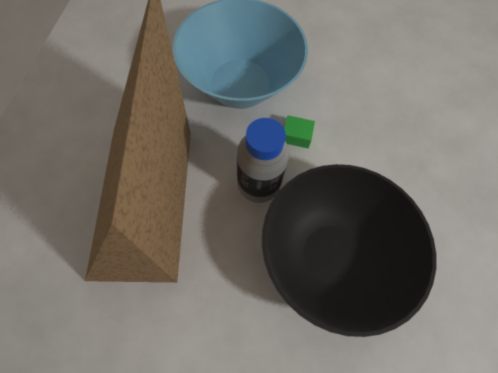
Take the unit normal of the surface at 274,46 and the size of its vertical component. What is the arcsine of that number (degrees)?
30°
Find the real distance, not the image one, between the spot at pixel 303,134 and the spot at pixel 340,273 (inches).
5 in
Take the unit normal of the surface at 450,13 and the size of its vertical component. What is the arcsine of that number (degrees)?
90°
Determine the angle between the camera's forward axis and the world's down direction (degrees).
23°
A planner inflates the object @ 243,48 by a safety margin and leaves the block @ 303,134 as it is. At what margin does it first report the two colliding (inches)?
1 in
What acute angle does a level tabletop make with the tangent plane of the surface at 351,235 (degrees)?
3°
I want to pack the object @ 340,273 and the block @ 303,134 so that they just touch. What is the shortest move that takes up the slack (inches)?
2 in
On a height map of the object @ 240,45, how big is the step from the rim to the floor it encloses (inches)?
2 in
